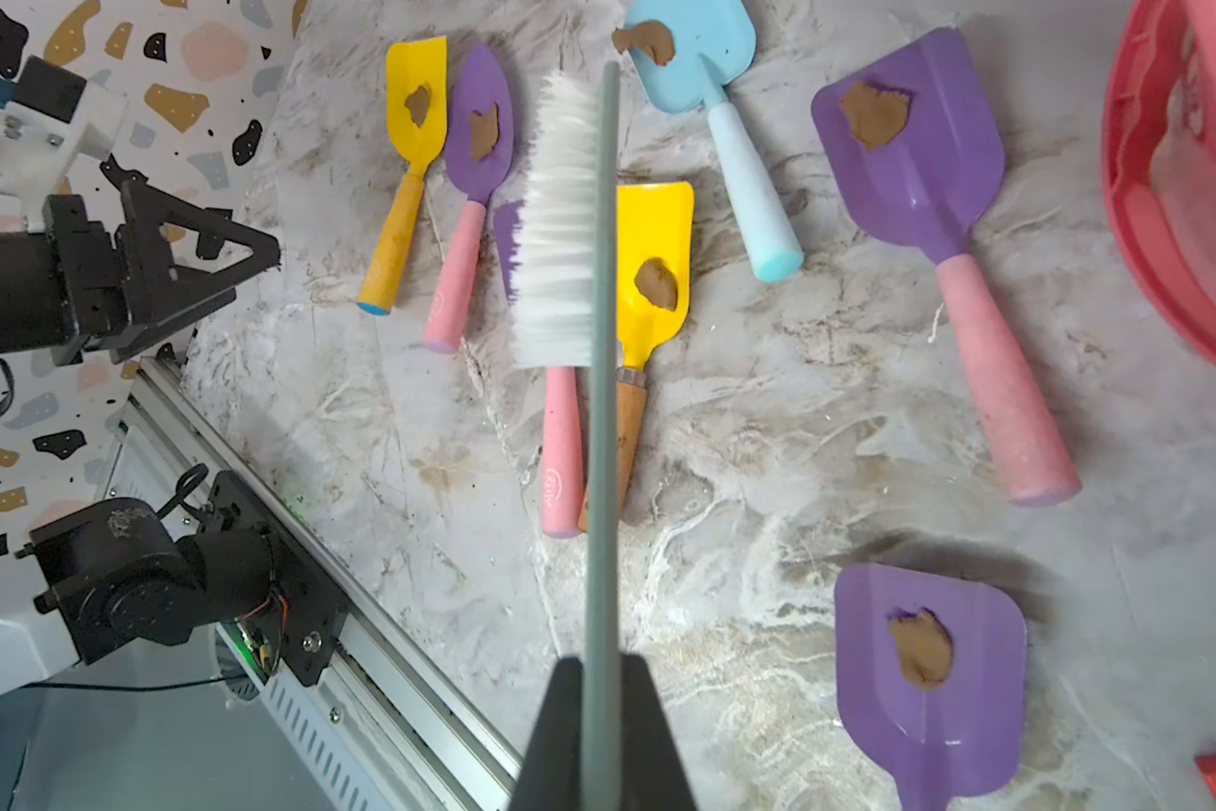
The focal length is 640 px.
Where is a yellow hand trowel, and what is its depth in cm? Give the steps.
Location: (416, 59)
Opposite edges: (391, 308), (422, 40)
Size in pixels = √((422 - 391)² + (308 - 40)²) = 270 px
True size ≈ 19.5 cm
Depth = focal length × true size / size in pixels = 640 × 19.5 / 270 = 46.2 cm
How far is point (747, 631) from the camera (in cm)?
32.2
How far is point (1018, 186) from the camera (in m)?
0.288
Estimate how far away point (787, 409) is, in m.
0.328
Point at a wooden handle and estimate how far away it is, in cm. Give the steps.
Location: (397, 232)
Opposite edges: (372, 314), (417, 171)
Size in pixels = √((417 - 372)² + (314 - 171)²) = 150 px
True size ≈ 11.0 cm
Depth = focal length × true size / size in pixels = 640 × 11.0 / 150 = 46.9 cm
